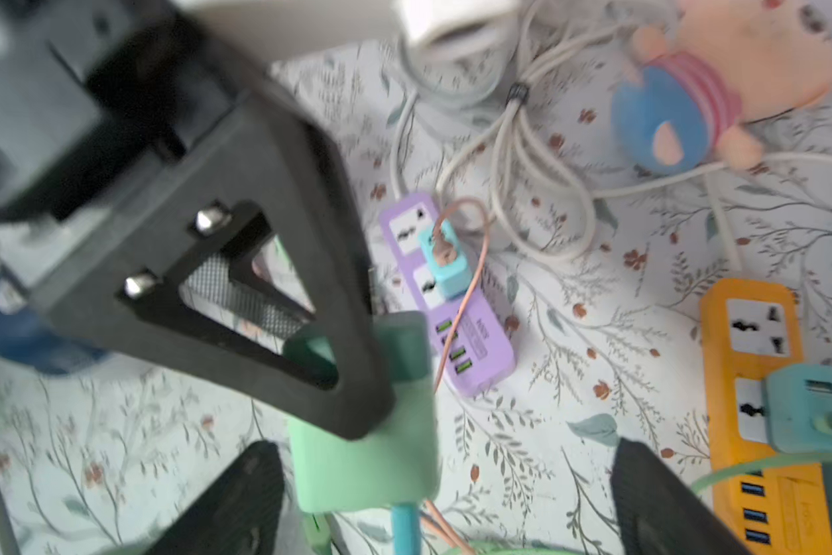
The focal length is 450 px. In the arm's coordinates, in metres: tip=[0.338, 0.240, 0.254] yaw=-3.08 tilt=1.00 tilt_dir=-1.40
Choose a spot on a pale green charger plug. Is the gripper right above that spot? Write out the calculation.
Pale green charger plug: at (375, 471)
Going straight down, the gripper lands at: (511, 487)
Offset right in the image ≈ -0.023 m
Offset up in the image ≈ 0.000 m
Image right, in the arm's axes = (cos(yaw), sin(yaw)) = (cos(-3.08), sin(-3.08)) = (-0.998, -0.062)
Image up, in the arm's axes = (-sin(yaw), cos(yaw)) = (0.062, -0.998)
Move = offset right · image right + offset up · image up = -0.023 · (-0.998, -0.062) + 0.000 · (0.062, -0.998) = (0.023, 0.001) m
Target = tip + move = (0.338, 0.240) + (0.023, 0.001) = (0.361, 0.241) m
Length of the move = √(0.023² + 0.001²) = 0.023 m
Lined up (within 0.02 m)? 0.023 ≥ 0.02, so no
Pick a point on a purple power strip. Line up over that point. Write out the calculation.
Purple power strip: at (481, 359)
Going straight down, the gripper lands at: (511, 487)
Offset right in the image ≈ -0.014 m
Offset up in the image ≈ 0.075 m
Image right, in the arm's axes = (cos(yaw), sin(yaw)) = (cos(-3.08), sin(-3.08)) = (-0.998, -0.062)
Image up, in the arm's axes = (-sin(yaw), cos(yaw)) = (0.062, -0.998)
Move = offset right · image right + offset up · image up = -0.014 · (-0.998, -0.062) + 0.075 · (0.062, -0.998) = (0.019, -0.074) m
Target = tip + move = (0.338, 0.240) + (0.019, -0.074) = (0.357, 0.166) m
Length of the move = √(0.019² + (-0.074)²) = 0.076 m
Lined up before moving (within 0.02 m)? 0.076 ≥ 0.02, so no
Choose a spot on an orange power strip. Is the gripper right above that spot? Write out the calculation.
Orange power strip: at (773, 508)
Going straight down, the gripper lands at: (511, 487)
Offset right in the image ≈ 0.153 m
Offset up in the image ≈ -0.009 m
Image right, in the arm's axes = (cos(yaw), sin(yaw)) = (cos(-3.08), sin(-3.08)) = (-0.998, -0.062)
Image up, in the arm's axes = (-sin(yaw), cos(yaw)) = (0.062, -0.998)
Move = offset right · image right + offset up · image up = 0.153 · (-0.998, -0.062) + (-0.009) · (0.062, -0.998) = (-0.153, -0.001) m
Target = tip + move = (0.338, 0.240) + (-0.153, -0.001) = (0.185, 0.239) m
Length of the move = √((-0.153)² + (-0.001)²) = 0.153 m
Lined up (within 0.02 m)? 0.153 ≥ 0.02, so no
